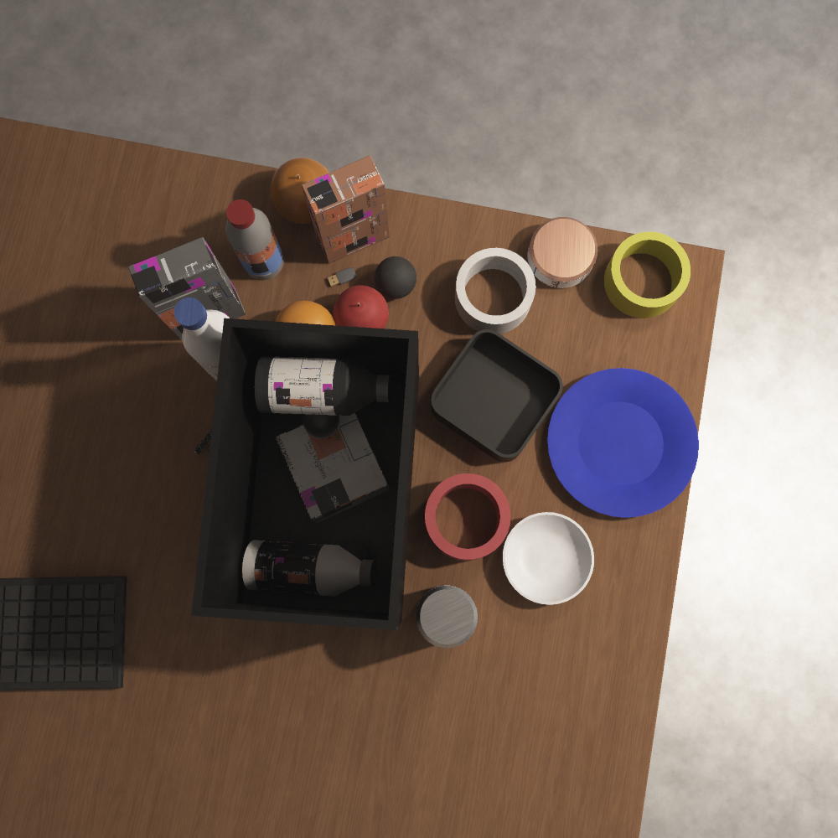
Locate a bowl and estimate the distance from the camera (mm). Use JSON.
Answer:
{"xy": [548, 558], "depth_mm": 1134}

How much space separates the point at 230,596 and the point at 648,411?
1.801 feet

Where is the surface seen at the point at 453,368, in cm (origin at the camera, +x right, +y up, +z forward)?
(4.2, 6.2, 114.0)

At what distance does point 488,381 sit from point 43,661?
626mm

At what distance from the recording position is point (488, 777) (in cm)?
109.4

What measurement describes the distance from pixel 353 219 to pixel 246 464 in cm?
31.3

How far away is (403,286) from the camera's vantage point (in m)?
1.152

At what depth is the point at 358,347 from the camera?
1009 mm

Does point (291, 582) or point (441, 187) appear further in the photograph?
point (441, 187)

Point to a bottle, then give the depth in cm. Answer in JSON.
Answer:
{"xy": [317, 385], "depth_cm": 101.5}

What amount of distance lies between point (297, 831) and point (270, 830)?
0.032 meters

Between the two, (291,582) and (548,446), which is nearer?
(291,582)

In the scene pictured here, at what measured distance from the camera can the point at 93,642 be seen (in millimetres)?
1105

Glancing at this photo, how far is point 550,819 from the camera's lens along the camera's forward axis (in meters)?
1.085

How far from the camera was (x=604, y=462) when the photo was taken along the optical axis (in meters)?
1.154

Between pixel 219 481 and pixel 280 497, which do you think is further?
pixel 280 497

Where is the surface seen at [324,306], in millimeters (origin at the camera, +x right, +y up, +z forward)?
(-120, 143, 1194)

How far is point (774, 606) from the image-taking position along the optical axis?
6.010 feet

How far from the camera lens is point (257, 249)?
109.7cm
